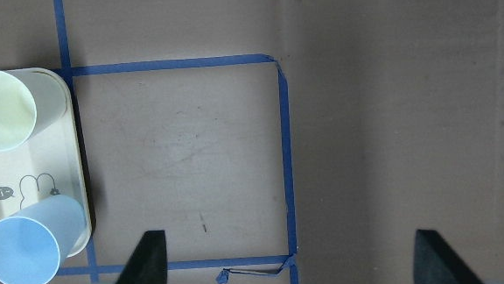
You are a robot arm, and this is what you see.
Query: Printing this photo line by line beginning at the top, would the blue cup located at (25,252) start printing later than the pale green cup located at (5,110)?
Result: Yes
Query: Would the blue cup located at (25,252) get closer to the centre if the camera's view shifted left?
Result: Yes
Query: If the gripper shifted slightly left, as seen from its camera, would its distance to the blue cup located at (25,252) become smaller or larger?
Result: Smaller
